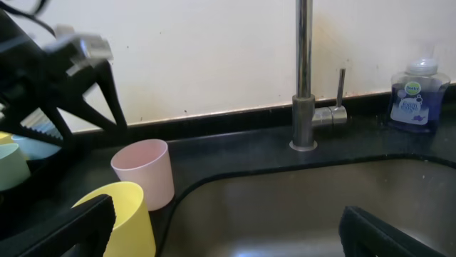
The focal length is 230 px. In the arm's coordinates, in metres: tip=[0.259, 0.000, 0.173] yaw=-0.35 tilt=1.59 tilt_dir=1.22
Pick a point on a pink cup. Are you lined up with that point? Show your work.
Pink cup: at (146, 167)
Going straight down, the gripper lands: below the picture
Offset right in the picture ≈ -0.123 m
Offset up in the picture ≈ 0.172 m
Picture right, in the arm's axes = (cos(yaw), sin(yaw)) = (cos(-0.35), sin(-0.35)) = (0.939, -0.343)
Picture up, in the arm's axes = (-sin(yaw), cos(yaw)) = (0.343, 0.939)
Move = offset right * picture right + offset up * picture up = -0.123 * (0.939, -0.343) + 0.172 * (0.343, 0.939) = (-0.057, 0.204) m
Target = tip + move = (0.259, 0.000) + (-0.057, 0.204) = (0.202, 0.204) m
Length of the move = sqrt((-0.057)^2 + 0.204^2) = 0.212 m
Lined up (within 0.02 m)? 0.212 >= 0.02, so no
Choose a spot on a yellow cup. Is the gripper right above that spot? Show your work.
Yellow cup: at (132, 243)
Going straight down, the gripper lands: below the picture
Offset right in the picture ≈ -0.114 m
Offset up in the picture ≈ 0.078 m
Picture right, in the arm's axes = (cos(yaw), sin(yaw)) = (cos(-0.35), sin(-0.35)) = (0.939, -0.343)
Picture up, in the arm's axes = (-sin(yaw), cos(yaw)) = (0.343, 0.939)
Move = offset right * picture right + offset up * picture up = -0.114 * (0.939, -0.343) + 0.078 * (0.343, 0.939) = (-0.080, 0.112) m
Target = tip + move = (0.259, 0.000) + (-0.080, 0.112) = (0.179, 0.112) m
Length of the move = sqrt((-0.080)^2 + 0.112^2) = 0.138 m
Lined up (within 0.02 m)? 0.138 >= 0.02, so no
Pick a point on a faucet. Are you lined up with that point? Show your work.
Faucet: at (311, 117)
Going straight down, the gripper lands: below the picture
Offset right in the picture ≈ 0.120 m
Offset up in the picture ≈ 0.292 m
Picture right, in the arm's axes = (cos(yaw), sin(yaw)) = (cos(-0.35), sin(-0.35)) = (0.939, -0.343)
Picture up, in the arm's axes = (-sin(yaw), cos(yaw)) = (0.343, 0.939)
Move = offset right * picture right + offset up * picture up = 0.120 * (0.939, -0.343) + 0.292 * (0.343, 0.939) = (0.213, 0.233) m
Target = tip + move = (0.259, 0.000) + (0.213, 0.233) = (0.472, 0.233) m
Length of the move = sqrt(0.213^2 + 0.233^2) = 0.316 m
Lined up (within 0.02 m)? 0.316 >= 0.02, so no
